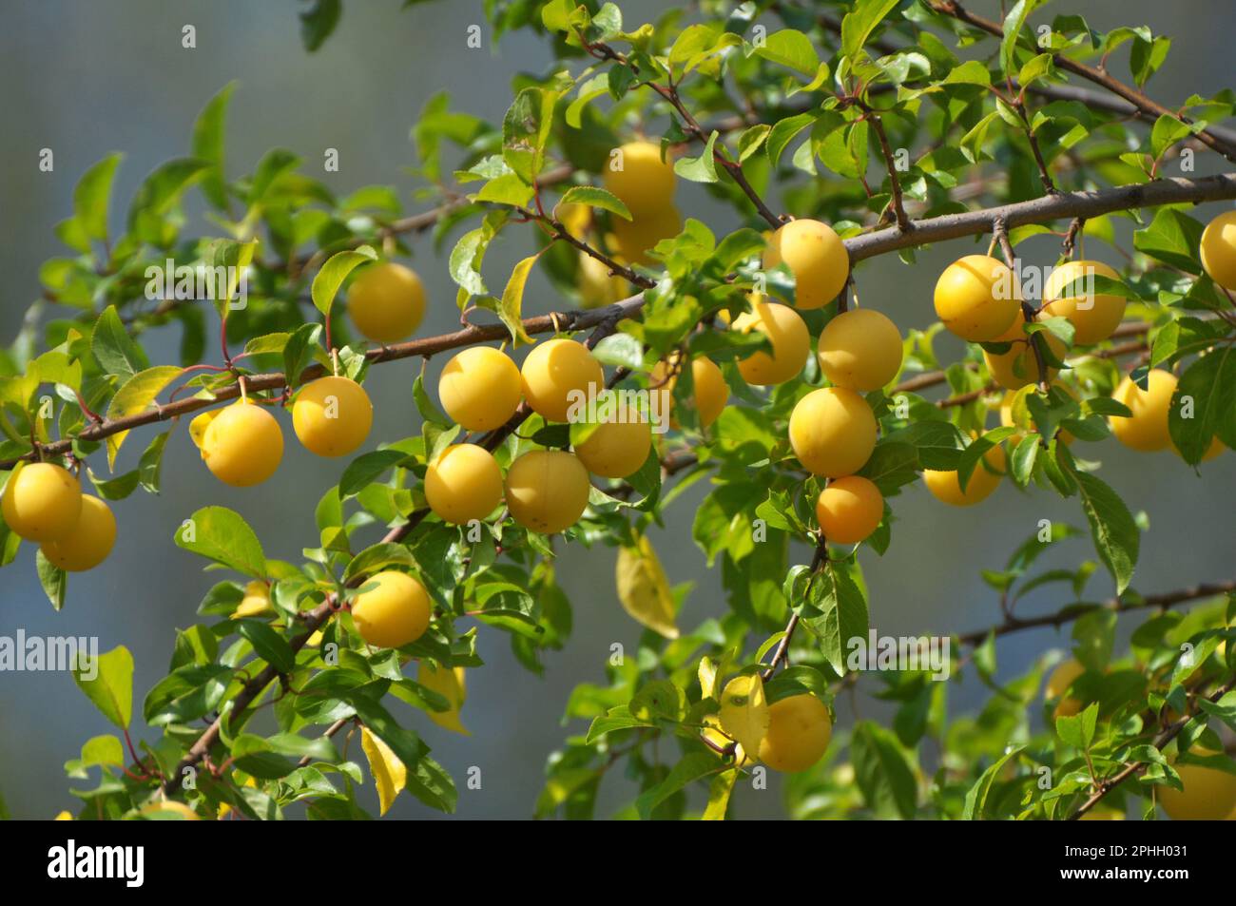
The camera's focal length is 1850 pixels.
(1) What's the distance from my viewpoint to the brown branch at (794, 613)? Round it.
Solution: about 24 inches
(2) How long is the plum tree branch at (631, 303) in reality? Round it.
Solution: about 16 inches
(3) What's the camera's distance to the plum tree branch at (631, 303)? Round it.
Solution: about 23 inches
